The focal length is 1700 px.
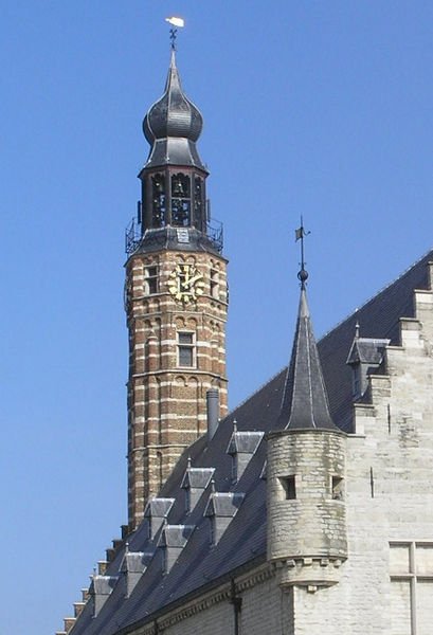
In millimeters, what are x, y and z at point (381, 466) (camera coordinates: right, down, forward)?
(3632, 3271, 37469)

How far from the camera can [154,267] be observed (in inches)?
2665

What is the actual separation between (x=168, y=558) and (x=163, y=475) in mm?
15266

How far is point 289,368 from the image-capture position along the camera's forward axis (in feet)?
126

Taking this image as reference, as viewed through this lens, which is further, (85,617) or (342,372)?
(85,617)

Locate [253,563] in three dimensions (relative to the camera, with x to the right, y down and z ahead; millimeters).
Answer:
(844, 5607, 38812)

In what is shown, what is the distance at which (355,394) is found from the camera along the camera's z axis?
40.3 m

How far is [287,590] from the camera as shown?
120 ft

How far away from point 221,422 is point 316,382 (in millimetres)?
22645

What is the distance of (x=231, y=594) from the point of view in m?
41.1

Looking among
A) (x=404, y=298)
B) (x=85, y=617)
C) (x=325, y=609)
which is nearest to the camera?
(x=325, y=609)

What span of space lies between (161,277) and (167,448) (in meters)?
6.85

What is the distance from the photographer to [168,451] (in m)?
65.3

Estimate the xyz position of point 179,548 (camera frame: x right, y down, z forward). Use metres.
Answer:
(-1.10, 6.84, 50.38)

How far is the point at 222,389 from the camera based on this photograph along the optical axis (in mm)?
66750

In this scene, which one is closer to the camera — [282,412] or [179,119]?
[282,412]

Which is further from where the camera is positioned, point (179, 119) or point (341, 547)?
point (179, 119)

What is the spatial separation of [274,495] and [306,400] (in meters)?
2.26

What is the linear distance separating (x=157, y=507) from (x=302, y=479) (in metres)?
21.3

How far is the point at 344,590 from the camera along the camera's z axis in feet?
119

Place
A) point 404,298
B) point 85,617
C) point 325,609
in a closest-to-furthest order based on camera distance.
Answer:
point 325,609
point 404,298
point 85,617

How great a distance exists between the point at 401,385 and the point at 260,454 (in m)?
10.1

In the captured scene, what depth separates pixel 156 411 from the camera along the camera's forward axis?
66.1 m
